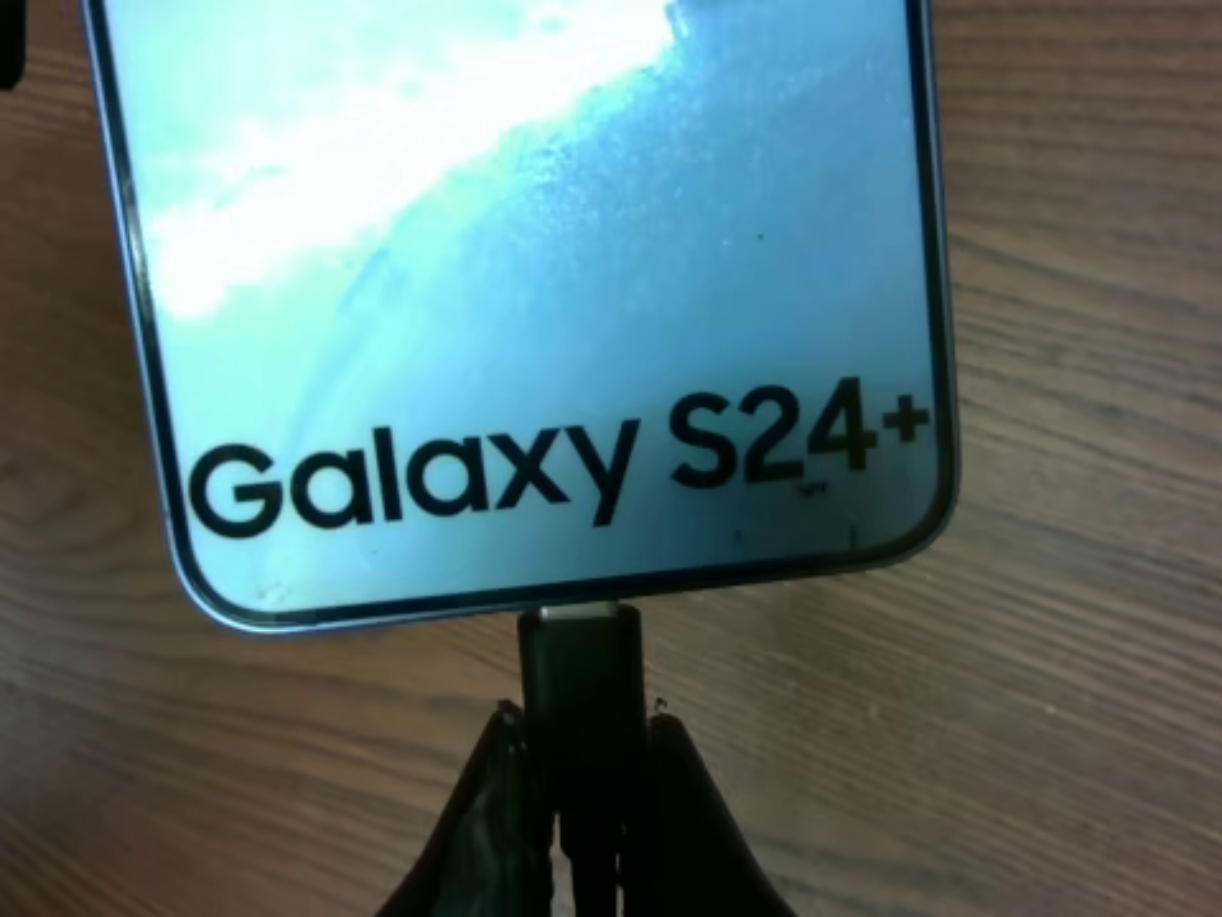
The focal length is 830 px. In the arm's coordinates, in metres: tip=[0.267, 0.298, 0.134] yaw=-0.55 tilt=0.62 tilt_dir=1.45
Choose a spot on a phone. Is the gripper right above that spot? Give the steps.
Phone: pixel (533, 230)
Going straight down, the gripper lands at: (611, 758)
Error right in the picture ≈ 0.001 m
Error up in the picture ≈ 0.051 m
Picture right, in the arm's axes = (cos(yaw), sin(yaw)) = (cos(-0.55), sin(-0.55)) = (0.853, -0.523)
Picture up, in the arm's axes = (-sin(yaw), cos(yaw)) = (0.523, 0.853)
Move = error right * picture right + error up * picture up = 0.001 * (0.853, -0.523) + 0.051 * (0.523, 0.853) = (0.028, 0.043) m
Target = tip + move = (0.267, 0.298) + (0.028, 0.043) = (0.295, 0.341) m
Length of the move = sqrt(0.028^2 + 0.043^2) = 0.051 m
Lined up (within 0.02 m)? 0.051 >= 0.02, so no
